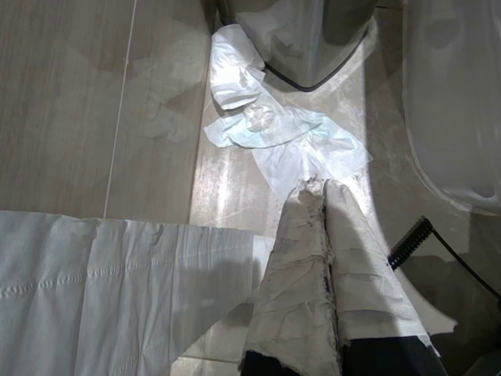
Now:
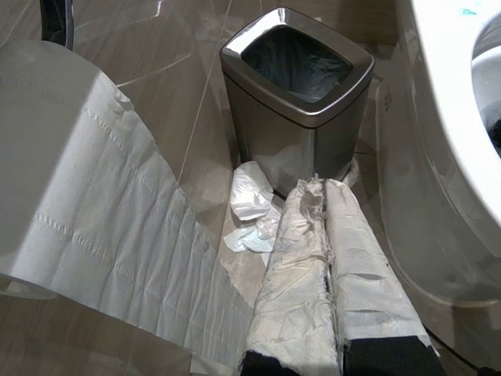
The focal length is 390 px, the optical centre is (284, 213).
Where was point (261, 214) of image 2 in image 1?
[250, 100]
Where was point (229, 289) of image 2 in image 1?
[206, 241]
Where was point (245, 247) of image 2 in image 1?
[232, 142]
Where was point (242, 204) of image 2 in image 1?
[225, 87]
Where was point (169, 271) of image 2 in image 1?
[71, 354]
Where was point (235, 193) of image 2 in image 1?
[215, 69]
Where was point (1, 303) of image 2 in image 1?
out of view
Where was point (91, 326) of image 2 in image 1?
hidden
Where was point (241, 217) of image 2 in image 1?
[223, 106]
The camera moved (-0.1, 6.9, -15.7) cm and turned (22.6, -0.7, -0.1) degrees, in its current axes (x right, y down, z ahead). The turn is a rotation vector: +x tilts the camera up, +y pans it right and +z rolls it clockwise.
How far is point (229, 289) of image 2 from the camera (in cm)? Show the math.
Same point in image 1: (206, 241)
Lens distortion: small
Without the rotation = (206, 241) rotated by (-22.6, 0.7, 0.1) degrees = (202, 409)
Shift in y = 409 - 289 = 120 px
Pixels from centre = 409 - 213 = 196 px
Depth = (focal length · move down - pixels from centre · move ahead) / shift = (390 · 6.9 - 196 · (-15.7)) / 120 = (2691 - (-3077.2)) / 120 = 5768.2 / 120 = 48.1 cm
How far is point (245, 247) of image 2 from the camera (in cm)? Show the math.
Same point in image 1: (232, 142)
Lens distortion: small
Without the rotation = (232, 142) rotated by (-22.6, 0.7, 0.1) degrees = (237, 298)
Shift in y = 298 - 247 = 51 px
Pixels from centre = 298 - 213 = 85 px
Depth = (focal length · move down - pixels from centre · move ahead) / shift = (390 · 6.9 - 85 · (-15.7)) / 51 = (2691 - (-1334.5)) / 51 = 4025.5 / 51 = 78.9 cm
